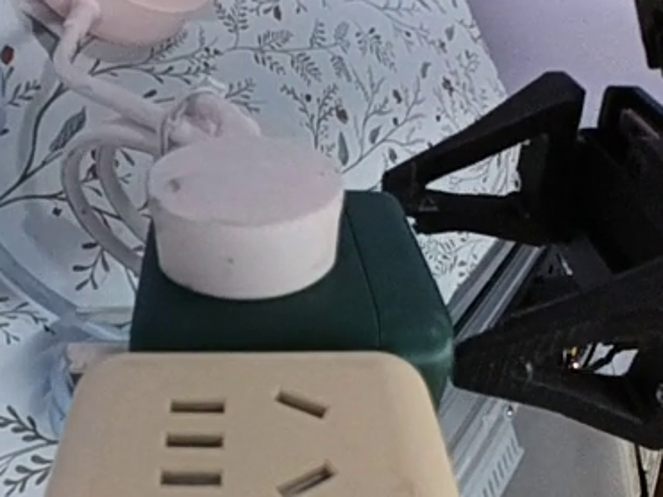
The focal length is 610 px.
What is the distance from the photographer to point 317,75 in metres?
0.394

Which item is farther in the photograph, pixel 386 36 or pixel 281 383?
pixel 386 36

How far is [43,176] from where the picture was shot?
235 mm

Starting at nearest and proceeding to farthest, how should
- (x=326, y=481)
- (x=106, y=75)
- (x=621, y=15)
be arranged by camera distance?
(x=326, y=481) → (x=106, y=75) → (x=621, y=15)

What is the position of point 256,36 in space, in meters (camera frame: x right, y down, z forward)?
(-0.043, -0.130, 0.357)

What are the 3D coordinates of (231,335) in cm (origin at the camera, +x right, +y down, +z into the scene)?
(-1.6, 1.4, 9.7)

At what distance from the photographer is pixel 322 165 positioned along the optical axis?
0.114 meters

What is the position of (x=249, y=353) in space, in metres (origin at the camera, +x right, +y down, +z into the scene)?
(-0.012, 0.016, 0.090)

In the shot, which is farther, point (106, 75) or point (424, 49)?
point (424, 49)

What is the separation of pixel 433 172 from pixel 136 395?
0.462 feet

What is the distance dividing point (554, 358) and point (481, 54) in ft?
1.768

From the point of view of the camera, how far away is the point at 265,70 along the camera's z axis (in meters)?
0.356

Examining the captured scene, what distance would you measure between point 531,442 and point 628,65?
1.383 ft

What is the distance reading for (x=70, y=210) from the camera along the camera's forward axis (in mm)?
241

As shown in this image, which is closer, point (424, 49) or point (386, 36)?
point (386, 36)

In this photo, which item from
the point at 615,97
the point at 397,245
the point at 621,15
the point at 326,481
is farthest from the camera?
the point at 621,15

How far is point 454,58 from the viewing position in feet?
1.868

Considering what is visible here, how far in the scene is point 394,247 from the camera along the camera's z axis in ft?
0.399

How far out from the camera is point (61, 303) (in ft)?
0.747

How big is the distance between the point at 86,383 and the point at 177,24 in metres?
0.233

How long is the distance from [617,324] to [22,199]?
217 millimetres

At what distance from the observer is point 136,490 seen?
0.066 meters

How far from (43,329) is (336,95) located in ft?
0.841
